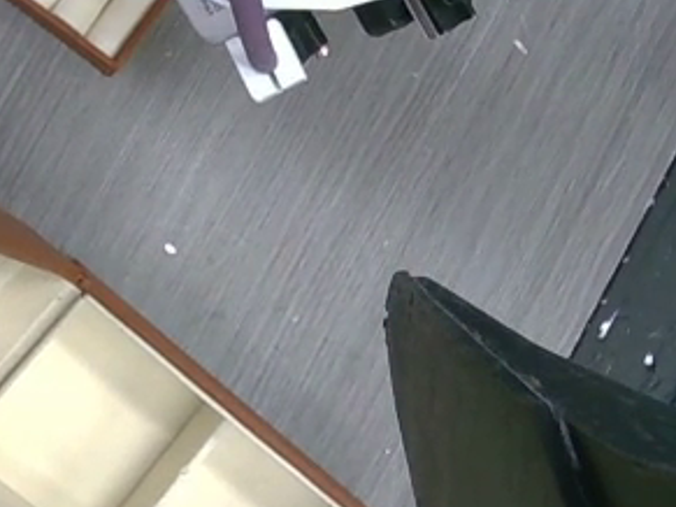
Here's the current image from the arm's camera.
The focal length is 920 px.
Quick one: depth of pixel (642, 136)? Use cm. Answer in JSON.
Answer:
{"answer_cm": 45.7}
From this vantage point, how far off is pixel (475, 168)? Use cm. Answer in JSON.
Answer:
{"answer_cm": 42.8}
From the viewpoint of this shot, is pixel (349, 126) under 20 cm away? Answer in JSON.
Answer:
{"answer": false}
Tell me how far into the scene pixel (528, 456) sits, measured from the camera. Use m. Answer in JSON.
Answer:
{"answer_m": 0.094}
